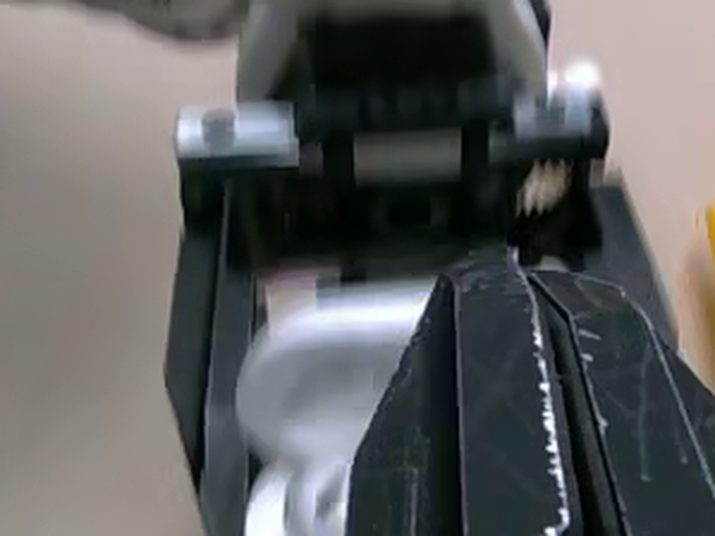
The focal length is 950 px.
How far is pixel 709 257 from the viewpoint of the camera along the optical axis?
0.408 m

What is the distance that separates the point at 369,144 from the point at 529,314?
8.7 centimetres

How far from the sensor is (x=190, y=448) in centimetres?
12.8

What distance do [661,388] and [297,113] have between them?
0.099m

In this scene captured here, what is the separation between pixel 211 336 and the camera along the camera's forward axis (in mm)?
140

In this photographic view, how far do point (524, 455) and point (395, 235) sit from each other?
11.2cm

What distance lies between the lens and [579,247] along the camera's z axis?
0.172 m

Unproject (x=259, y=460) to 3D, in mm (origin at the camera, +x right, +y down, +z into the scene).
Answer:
(-12, 24, 123)

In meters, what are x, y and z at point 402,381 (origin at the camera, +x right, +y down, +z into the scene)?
(0.004, 0.009, 0.072)

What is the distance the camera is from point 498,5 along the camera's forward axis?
0.152 meters

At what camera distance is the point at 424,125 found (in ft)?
0.506

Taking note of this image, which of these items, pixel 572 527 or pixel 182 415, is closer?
pixel 572 527

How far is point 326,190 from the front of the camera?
16.3cm

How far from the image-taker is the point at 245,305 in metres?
0.148

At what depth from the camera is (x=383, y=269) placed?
17.5 centimetres

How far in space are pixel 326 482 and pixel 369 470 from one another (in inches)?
1.80

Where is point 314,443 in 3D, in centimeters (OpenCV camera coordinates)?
(-0.5, 2.1, 11.3)
